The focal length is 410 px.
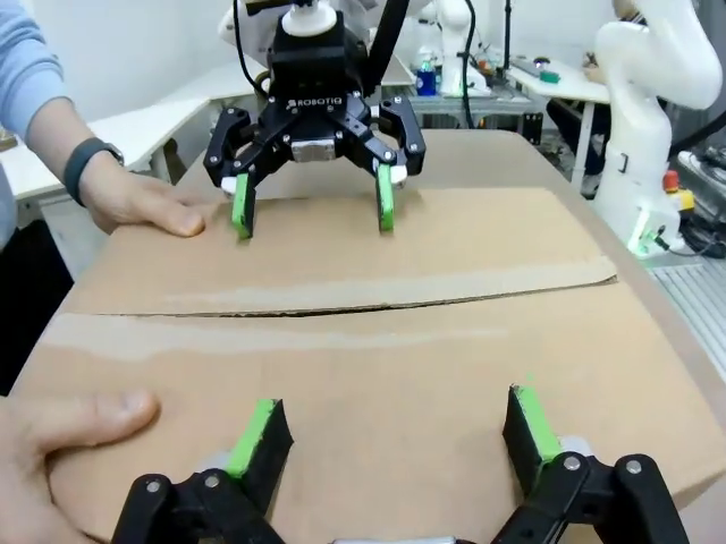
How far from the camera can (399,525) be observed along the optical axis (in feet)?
0.38

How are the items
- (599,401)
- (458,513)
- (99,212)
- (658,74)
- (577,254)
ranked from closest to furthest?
(458,513) < (599,401) < (577,254) < (99,212) < (658,74)

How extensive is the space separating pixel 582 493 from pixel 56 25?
1926mm

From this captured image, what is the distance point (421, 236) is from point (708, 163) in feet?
3.18

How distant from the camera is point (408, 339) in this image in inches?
7.30

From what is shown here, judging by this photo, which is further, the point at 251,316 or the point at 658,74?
the point at 658,74

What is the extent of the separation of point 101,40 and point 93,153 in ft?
5.83

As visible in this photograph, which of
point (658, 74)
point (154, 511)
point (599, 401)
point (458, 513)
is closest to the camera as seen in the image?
point (154, 511)

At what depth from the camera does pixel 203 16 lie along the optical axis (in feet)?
7.24

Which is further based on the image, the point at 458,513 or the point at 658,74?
the point at 658,74

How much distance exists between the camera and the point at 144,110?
3.436 ft

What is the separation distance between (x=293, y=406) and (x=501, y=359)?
0.09 m

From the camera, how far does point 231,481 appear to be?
0.318 feet

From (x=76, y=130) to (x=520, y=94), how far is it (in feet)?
5.50

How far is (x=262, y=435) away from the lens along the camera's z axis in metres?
0.12

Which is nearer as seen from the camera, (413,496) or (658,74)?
(413,496)

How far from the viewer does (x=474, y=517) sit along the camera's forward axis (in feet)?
0.38

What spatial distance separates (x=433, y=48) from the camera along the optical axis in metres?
1.54

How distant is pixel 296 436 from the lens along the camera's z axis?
0.483 ft

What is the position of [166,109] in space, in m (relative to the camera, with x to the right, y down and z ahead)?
(-0.559, -0.480, 1.007)

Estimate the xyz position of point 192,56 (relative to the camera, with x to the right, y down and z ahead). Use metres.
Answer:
(-1.130, -1.472, 2.282)

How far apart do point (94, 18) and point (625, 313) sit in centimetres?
210.4

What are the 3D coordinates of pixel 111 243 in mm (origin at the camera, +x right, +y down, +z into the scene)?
(-187, -26, 266)
